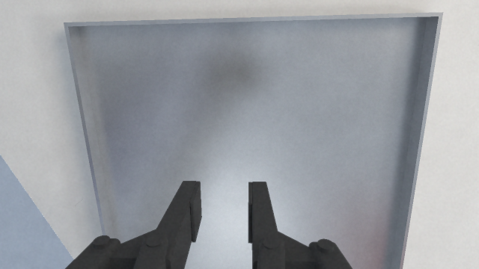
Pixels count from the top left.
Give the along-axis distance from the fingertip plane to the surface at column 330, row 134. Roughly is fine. Approx. 14 centimetres.
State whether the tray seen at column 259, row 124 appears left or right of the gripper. Right.
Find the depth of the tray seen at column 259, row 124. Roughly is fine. Approx. 27 centimetres.
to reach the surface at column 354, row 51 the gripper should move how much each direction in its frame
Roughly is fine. Right: 9 centimetres, up: 5 centimetres, forward: 14 centimetres.
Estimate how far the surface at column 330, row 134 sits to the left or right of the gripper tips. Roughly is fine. Right: 8 centimetres.
